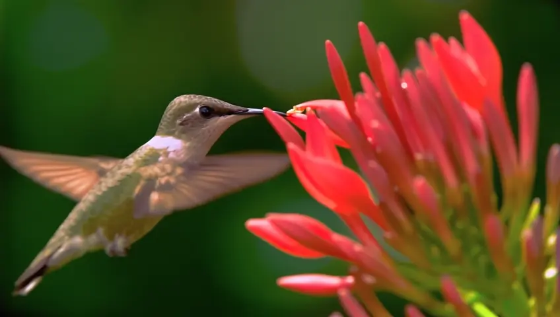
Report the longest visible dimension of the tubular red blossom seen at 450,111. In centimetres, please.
about 4cm
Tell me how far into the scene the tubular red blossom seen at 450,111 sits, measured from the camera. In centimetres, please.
about 28cm
